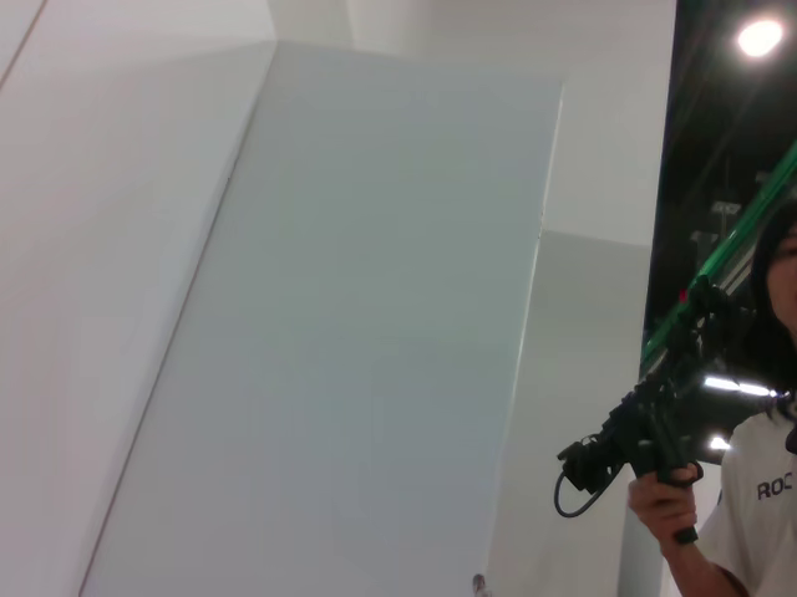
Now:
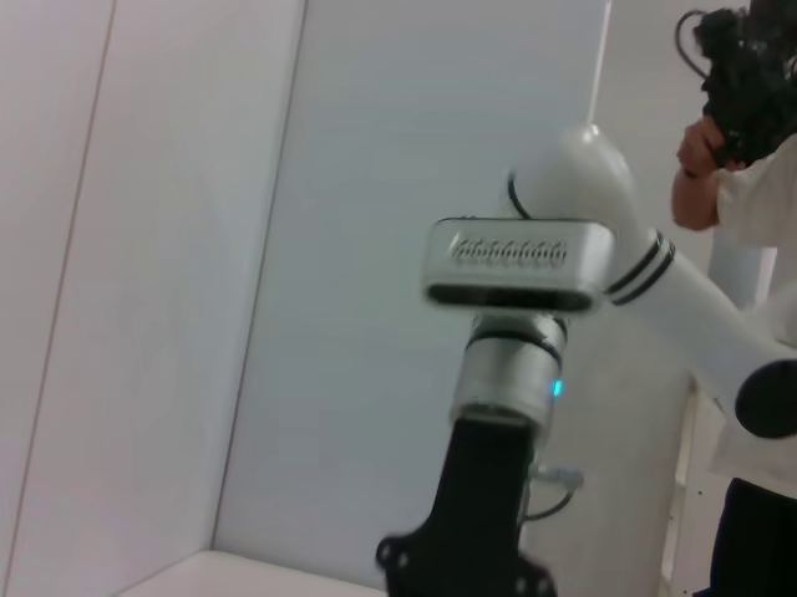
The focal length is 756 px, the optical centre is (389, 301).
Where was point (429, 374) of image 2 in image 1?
out of view
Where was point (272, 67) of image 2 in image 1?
[173, 255]
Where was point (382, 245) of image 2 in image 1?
[278, 473]
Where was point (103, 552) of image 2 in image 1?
out of view
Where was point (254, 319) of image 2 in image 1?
[96, 559]
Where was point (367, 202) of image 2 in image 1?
[266, 418]
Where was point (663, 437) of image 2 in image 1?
out of view
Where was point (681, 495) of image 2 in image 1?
out of view
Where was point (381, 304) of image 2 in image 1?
[268, 549]
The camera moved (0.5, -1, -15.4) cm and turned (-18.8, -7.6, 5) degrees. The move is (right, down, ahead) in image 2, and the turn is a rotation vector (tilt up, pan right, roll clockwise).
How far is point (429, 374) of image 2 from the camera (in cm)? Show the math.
In image 1: out of view, so can't triangulate
Depth by eye ≈ 94.1 cm
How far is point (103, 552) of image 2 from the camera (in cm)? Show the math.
In image 1: out of view, so can't triangulate
Depth by eye ≈ 75.5 cm
